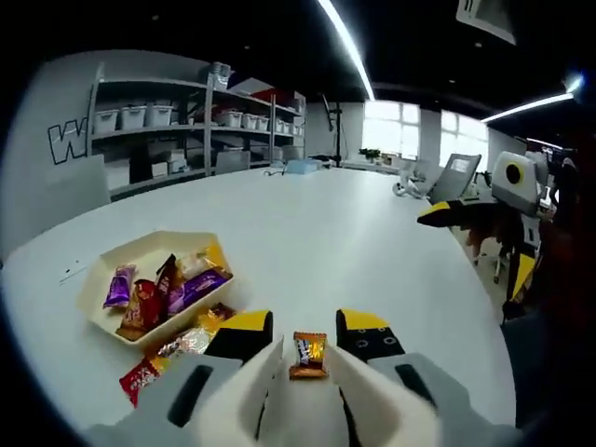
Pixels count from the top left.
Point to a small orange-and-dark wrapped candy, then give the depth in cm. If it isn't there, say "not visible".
(308, 354), 11.8 centimetres
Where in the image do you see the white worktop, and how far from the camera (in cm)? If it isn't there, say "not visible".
(326, 242), 31.8 centimetres
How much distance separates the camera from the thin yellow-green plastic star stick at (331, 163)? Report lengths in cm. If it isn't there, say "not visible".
not visible
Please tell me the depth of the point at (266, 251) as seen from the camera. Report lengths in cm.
I'd estimate 28.2 centimetres.
